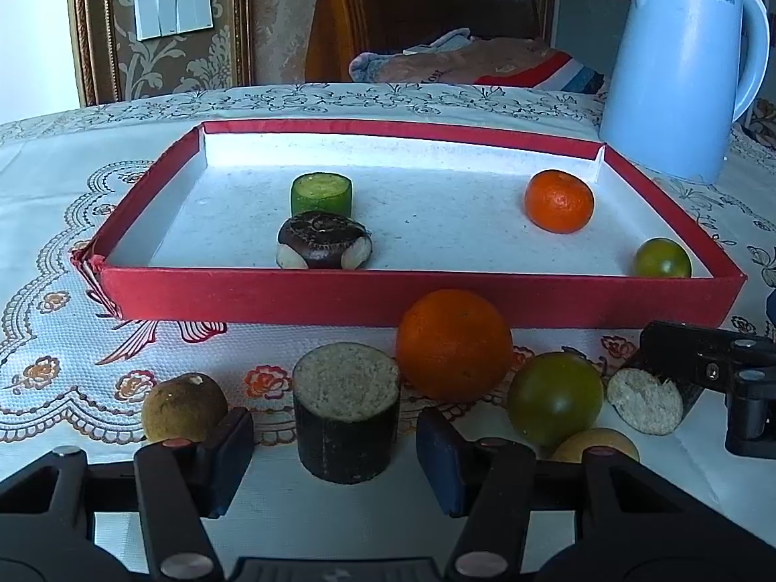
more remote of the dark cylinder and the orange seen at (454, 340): The orange.
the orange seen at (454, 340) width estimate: 0.042 m.
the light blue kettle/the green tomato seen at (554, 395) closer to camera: The green tomato.
